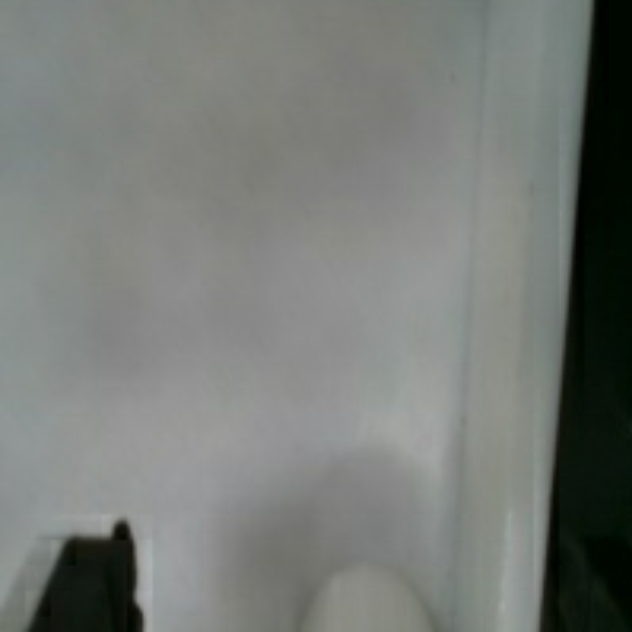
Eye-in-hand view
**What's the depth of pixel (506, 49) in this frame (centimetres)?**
Estimated at 9.4 centimetres.

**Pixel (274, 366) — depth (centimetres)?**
Roughly 10.6 centimetres from the viewpoint.

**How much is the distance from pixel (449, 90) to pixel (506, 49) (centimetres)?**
Straight line: 1.1 centimetres.

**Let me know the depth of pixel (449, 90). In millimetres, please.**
I'd say 96 millimetres.

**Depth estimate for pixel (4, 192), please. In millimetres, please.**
101 millimetres or so.

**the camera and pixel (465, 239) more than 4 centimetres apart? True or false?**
true

